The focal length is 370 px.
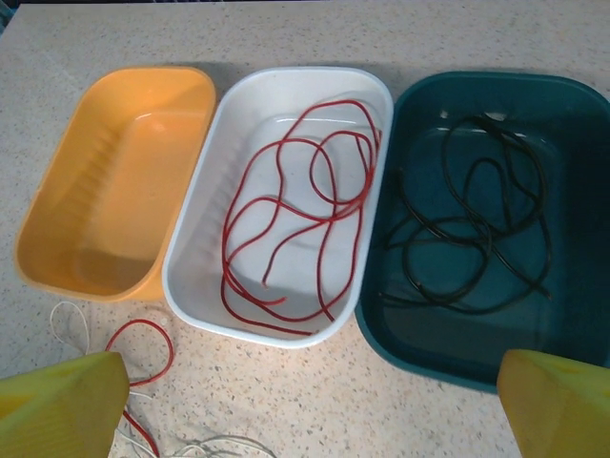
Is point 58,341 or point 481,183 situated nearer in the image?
point 481,183

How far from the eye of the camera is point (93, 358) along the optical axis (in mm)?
86

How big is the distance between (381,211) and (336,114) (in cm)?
13.0

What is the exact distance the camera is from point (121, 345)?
1.179ft

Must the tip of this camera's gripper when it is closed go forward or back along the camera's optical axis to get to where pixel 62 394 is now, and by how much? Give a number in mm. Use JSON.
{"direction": "back", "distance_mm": 21}

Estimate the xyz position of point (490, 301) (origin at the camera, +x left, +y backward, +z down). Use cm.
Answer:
(-14.9, -30.1, 5.6)

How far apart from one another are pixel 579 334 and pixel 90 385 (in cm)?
29.6

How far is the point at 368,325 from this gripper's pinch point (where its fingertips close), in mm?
174

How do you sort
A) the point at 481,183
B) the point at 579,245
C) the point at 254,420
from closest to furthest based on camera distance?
the point at 579,245 < the point at 254,420 < the point at 481,183

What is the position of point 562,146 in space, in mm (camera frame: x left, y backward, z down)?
(-222, -320, -75)

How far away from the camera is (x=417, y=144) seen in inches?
14.11

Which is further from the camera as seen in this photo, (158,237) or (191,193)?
(158,237)

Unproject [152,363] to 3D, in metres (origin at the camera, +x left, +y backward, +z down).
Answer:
(0.144, -0.347, 0.122)

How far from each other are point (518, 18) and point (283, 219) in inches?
13.02

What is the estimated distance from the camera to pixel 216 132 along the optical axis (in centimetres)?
34.6

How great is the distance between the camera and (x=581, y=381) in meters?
0.072

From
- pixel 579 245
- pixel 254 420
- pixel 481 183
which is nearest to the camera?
pixel 579 245

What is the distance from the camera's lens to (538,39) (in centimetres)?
38.0

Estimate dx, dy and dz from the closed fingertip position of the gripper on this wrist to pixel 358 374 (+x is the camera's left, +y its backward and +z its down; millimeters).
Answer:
(-42, -213, 82)

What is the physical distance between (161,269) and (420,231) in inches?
8.86

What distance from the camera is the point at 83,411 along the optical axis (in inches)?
3.06

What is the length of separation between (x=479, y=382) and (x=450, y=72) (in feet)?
0.791

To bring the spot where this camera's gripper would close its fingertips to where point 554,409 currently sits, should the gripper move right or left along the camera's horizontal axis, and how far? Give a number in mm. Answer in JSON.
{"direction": "right", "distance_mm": 48}

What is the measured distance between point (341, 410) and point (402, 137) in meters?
0.240

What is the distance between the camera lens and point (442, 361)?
0.292 meters

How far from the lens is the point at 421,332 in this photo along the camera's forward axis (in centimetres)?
30.4

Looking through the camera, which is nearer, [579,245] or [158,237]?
[579,245]
